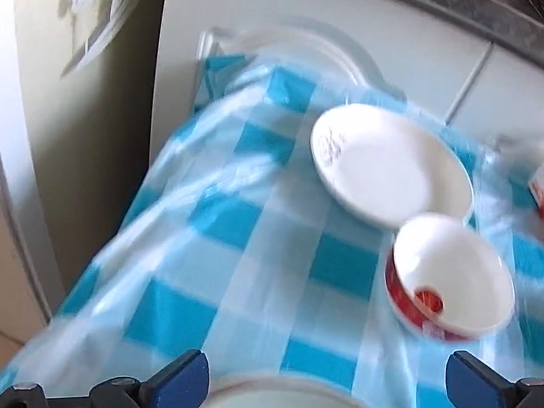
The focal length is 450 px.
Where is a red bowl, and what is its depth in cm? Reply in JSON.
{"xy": [447, 283], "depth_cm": 38.7}
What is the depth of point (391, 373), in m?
0.338
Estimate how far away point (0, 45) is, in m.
0.282
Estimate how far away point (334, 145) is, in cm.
45.6
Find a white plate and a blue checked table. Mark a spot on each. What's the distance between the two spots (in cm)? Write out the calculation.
White plate: pixel (392, 168), depth ~ 48.1 cm
Blue checked table: pixel (258, 253), depth ~ 36.4 cm
Gap across the image ~ 15.3 cm
Depth gap = 48.1 - 36.4 = 11.7 cm
Total distance = sqrt(gap across the image**2 + depth gap**2) = sqrt(15.3**2 + 11.7**2) = 19.3 cm
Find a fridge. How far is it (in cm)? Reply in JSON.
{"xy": [52, 46], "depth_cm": 41.2}
